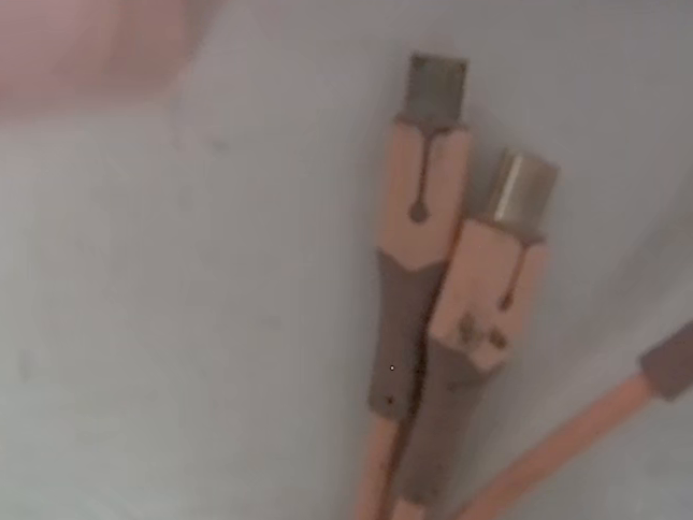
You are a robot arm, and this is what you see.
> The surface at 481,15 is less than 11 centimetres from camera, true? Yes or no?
Yes
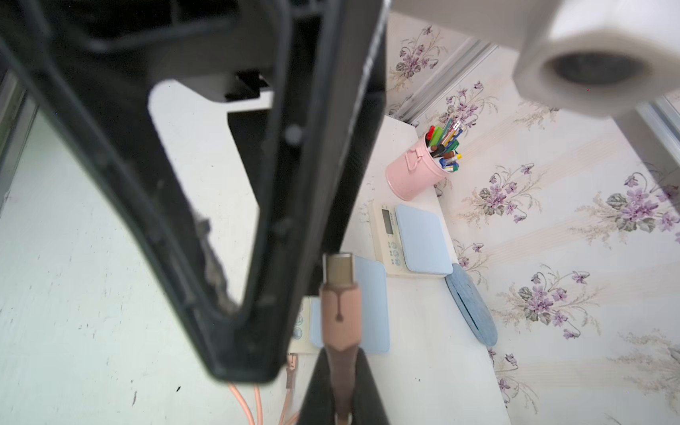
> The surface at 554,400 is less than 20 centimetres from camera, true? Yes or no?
No
